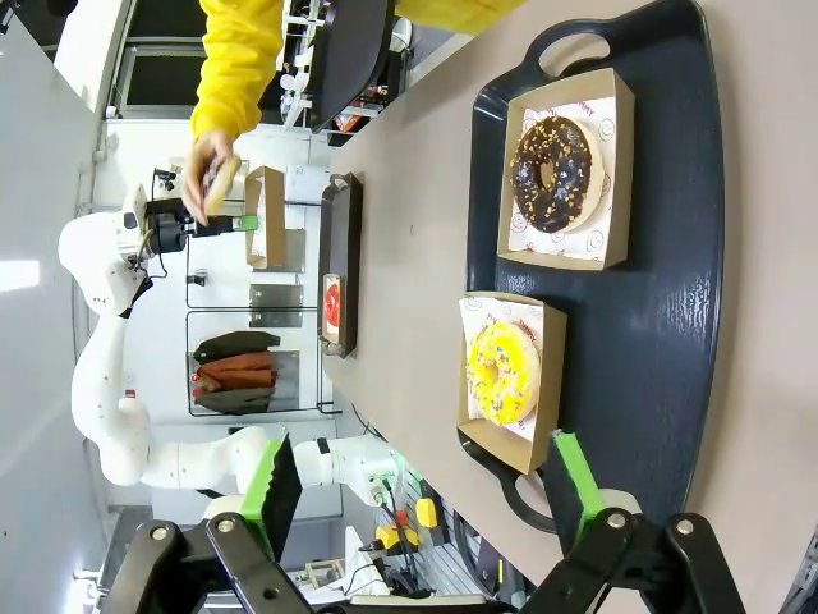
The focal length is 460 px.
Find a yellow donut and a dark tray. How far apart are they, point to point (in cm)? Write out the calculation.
Yellow donut: at (504, 357), depth ≈ 39.9 cm
Dark tray: at (643, 316), depth ≈ 29.7 cm
Gap in the image plane ≈ 8.9 cm
Depth gap = 39.9 − 29.7 = 10.2 cm
Straight-line distance = √(gap in the image plane² + depth gap²) = √(8.9² + 10.2²) = 13.5 cm
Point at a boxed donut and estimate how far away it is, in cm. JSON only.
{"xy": [569, 128], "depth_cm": 31.6}
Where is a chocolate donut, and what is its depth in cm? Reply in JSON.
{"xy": [557, 201], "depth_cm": 33.5}
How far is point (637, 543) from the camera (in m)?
0.085
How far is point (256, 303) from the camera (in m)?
4.307
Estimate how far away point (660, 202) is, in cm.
28.0
